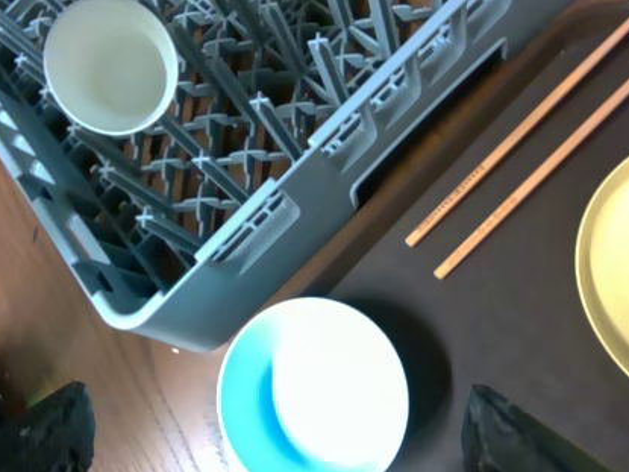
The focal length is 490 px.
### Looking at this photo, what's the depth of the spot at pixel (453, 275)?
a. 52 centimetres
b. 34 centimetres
b.

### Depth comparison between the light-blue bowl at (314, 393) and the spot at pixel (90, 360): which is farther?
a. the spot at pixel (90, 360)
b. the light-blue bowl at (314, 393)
a.

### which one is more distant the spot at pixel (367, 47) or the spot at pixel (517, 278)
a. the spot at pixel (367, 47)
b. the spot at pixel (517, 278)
a.

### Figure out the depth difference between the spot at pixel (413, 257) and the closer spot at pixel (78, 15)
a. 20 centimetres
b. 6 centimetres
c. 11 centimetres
c.

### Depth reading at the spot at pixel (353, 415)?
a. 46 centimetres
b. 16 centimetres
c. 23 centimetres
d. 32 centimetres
d.

